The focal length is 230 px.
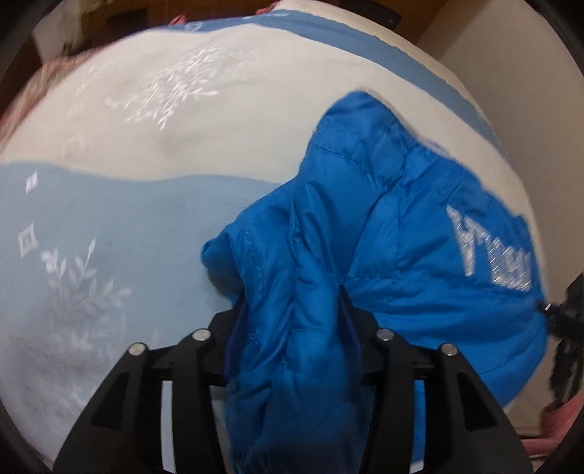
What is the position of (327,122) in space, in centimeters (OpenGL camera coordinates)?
(2.5, 8.3, -14.3)

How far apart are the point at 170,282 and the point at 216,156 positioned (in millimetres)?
96

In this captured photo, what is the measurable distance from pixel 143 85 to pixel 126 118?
0.06 m

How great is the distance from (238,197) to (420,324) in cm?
14.3

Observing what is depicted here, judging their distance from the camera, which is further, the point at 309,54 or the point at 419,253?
the point at 309,54

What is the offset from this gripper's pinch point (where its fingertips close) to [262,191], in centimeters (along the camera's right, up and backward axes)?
(-2.0, 6.8, -2.2)

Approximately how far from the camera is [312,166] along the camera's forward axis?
122 mm

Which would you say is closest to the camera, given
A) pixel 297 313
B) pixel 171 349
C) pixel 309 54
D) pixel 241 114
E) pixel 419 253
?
pixel 171 349

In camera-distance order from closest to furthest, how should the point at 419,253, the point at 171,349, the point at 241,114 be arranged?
the point at 171,349, the point at 419,253, the point at 241,114

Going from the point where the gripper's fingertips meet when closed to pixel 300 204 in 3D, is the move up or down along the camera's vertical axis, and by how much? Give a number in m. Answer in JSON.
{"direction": "up", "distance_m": 0.053}

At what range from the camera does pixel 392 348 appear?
0.07 meters

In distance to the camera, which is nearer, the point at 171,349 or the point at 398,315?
the point at 171,349

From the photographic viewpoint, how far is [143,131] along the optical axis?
5.70 inches

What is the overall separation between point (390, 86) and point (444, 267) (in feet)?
1.06

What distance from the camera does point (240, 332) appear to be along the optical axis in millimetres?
86

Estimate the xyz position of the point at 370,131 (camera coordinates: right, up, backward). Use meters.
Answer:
(0.055, 0.076, -0.137)

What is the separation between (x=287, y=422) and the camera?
2.93 inches

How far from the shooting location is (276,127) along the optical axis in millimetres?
177

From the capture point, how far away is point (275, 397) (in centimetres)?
8.1

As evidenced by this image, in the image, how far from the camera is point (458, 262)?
0.400 feet

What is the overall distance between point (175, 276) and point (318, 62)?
1.050ft

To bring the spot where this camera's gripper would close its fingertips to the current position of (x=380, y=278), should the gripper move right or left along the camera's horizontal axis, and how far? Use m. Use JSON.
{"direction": "right", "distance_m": 0.050}

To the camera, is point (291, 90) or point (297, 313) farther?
point (291, 90)

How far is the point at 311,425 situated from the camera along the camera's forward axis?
0.07m

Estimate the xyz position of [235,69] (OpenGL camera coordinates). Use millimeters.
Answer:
(-65, 195, -197)

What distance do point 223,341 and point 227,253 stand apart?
0.159 feet

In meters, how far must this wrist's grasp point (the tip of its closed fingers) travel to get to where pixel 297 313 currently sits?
0.03
